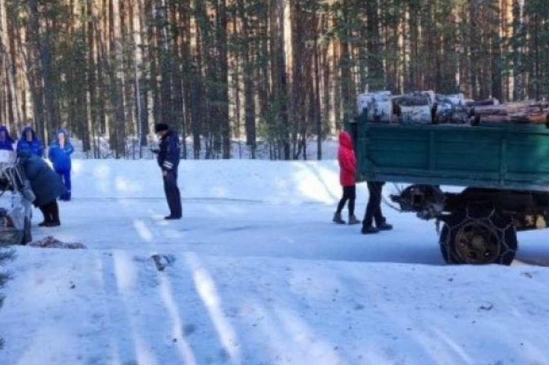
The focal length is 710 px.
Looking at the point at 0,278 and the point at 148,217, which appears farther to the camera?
the point at 148,217

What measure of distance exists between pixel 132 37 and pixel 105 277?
86.1 feet

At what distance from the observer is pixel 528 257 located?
374 inches

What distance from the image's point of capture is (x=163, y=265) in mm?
6436

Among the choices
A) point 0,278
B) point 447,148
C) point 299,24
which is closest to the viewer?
point 0,278

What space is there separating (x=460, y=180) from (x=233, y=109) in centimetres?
2683

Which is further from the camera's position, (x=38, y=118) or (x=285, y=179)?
(x=38, y=118)

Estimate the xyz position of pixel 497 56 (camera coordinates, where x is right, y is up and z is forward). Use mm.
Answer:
(8696, 4894, 27673)

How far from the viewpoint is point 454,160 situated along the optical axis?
8.30 m

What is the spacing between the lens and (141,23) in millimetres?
32185

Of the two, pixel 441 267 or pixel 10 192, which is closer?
pixel 441 267

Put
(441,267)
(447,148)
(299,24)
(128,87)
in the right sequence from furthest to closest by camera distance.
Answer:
(128,87) > (299,24) > (447,148) > (441,267)

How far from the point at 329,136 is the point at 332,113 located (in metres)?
6.55

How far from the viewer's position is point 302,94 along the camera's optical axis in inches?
983

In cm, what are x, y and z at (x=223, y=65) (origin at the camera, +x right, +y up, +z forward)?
(-204, 465, 2826)

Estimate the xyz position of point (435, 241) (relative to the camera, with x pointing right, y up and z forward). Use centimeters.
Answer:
(242, -89, 1072)

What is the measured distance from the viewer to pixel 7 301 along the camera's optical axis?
582cm

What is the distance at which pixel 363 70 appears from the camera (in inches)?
976

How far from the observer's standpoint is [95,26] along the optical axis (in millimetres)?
39363

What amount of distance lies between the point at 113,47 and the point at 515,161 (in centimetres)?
2925

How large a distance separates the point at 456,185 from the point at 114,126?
2500cm

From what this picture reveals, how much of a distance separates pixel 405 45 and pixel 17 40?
770 inches

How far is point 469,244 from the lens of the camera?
27.9 ft
